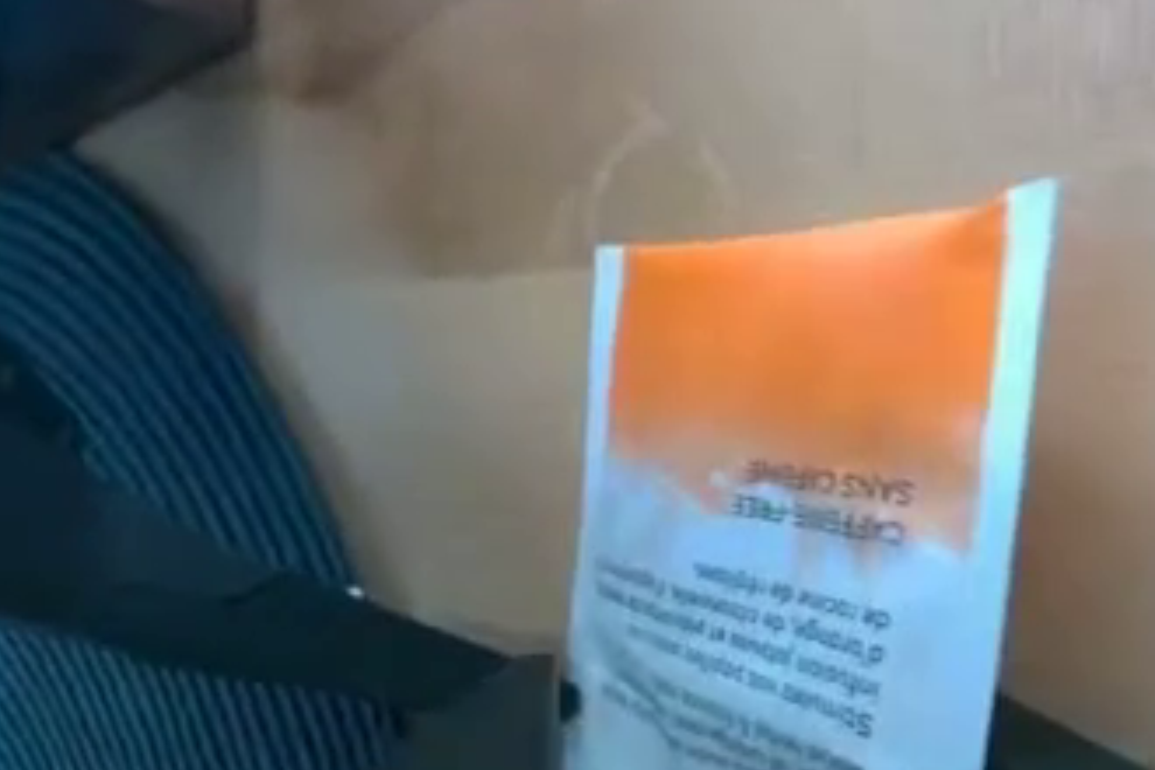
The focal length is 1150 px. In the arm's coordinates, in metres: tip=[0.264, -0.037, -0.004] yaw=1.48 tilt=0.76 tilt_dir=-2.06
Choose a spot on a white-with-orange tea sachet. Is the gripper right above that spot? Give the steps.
White-with-orange tea sachet: at (803, 565)
Going straight down, the gripper lands at: (756, 719)
Error right in the image ≈ 0.005 m
Error up in the image ≈ 0.015 m
Image right, in the arm's axes = (cos(yaw), sin(yaw)) = (cos(1.48), sin(1.48)) = (0.091, 0.996)
Image up, in the arm's axes = (-sin(yaw), cos(yaw)) = (-0.996, 0.091)
Move = error right × image right + error up × image up = 0.005 × (0.091, 0.996) + 0.015 × (-0.996, 0.091) = (-0.014, 0.006) m
Goal = tip + move = (0.264, -0.037) + (-0.014, 0.006) = (0.250, -0.031) m
Length of the move = √((-0.014)² + 0.006²) = 0.015 m
Lined up (within 0.02 m)? 0.015 < 0.02, so yes
